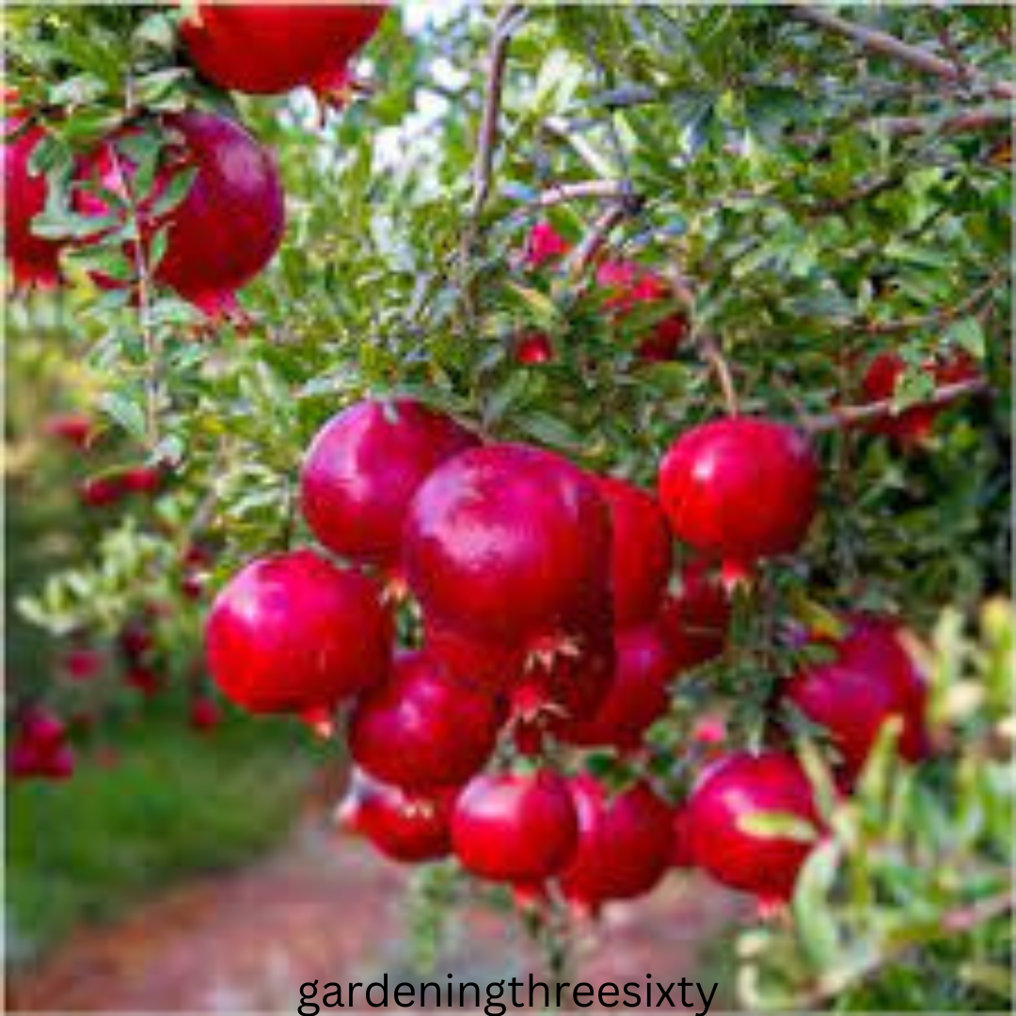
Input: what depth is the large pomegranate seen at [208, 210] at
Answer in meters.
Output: 1.225 m or so.
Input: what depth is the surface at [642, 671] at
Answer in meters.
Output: 1.455 m or so.
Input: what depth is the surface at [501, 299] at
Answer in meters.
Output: 1.285 m or so.
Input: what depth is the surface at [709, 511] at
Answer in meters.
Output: 1.385 m or so.
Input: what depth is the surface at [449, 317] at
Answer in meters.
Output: 1.281 m or so.
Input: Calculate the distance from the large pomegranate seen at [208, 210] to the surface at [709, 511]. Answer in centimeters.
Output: Roughly 32.5 cm.
